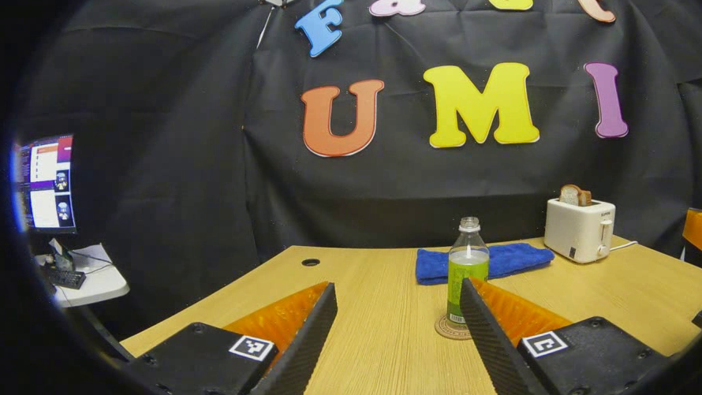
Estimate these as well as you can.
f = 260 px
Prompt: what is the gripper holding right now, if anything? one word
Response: Nothing

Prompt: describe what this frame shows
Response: A gripper's two orange and black fingers reach over a wooden table with a bottle, a blue towel and a toaster, in front of a black backdrop with colourful letters.

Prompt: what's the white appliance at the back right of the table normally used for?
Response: It's a toaster, used for browning slices of bread.

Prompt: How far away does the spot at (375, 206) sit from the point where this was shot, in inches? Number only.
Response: 29.2

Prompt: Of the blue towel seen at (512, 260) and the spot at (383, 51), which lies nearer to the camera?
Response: blue towel seen at (512, 260)

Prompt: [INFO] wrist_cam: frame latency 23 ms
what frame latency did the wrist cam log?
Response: The logged frame latency is 23 ms.

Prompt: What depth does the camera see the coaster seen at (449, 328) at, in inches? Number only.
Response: 12.5

